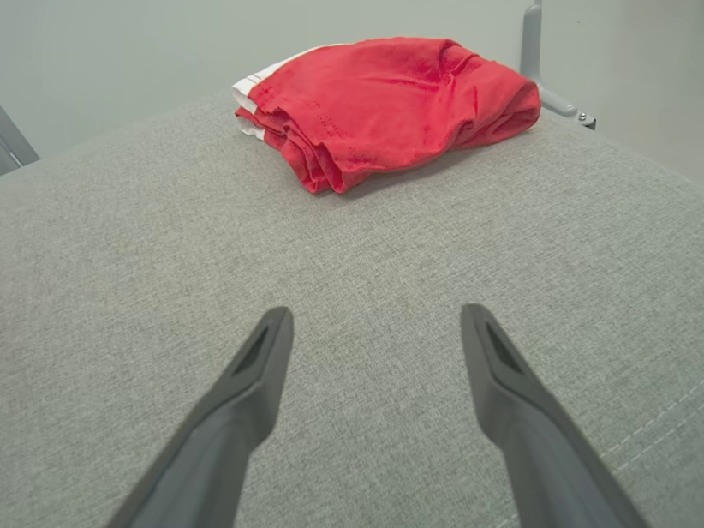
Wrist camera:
What does the red fabric at (371, 105) measure lengthwise?
[a] 25.7 cm [b] 39.6 cm [c] 16.6 cm
c
